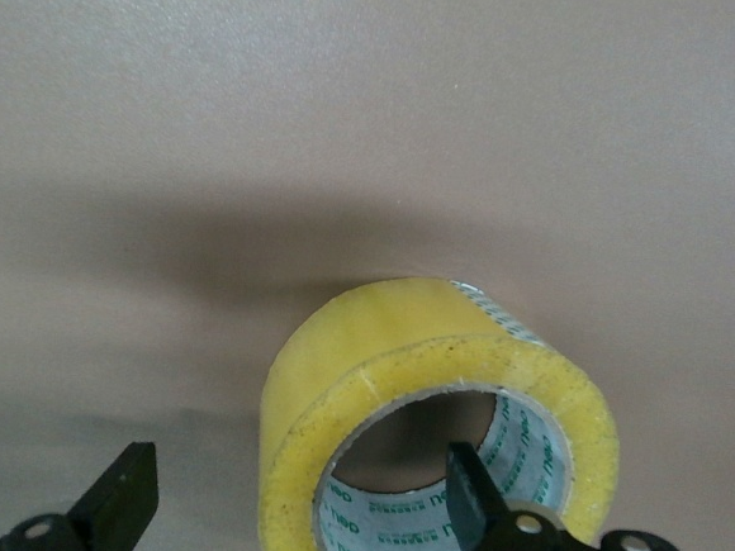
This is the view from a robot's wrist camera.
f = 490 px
the tape height off gripper centerline, wrist view (m; count down as positive) = -0.046
side shift to align with the tape (m; count right as positive) = +0.026
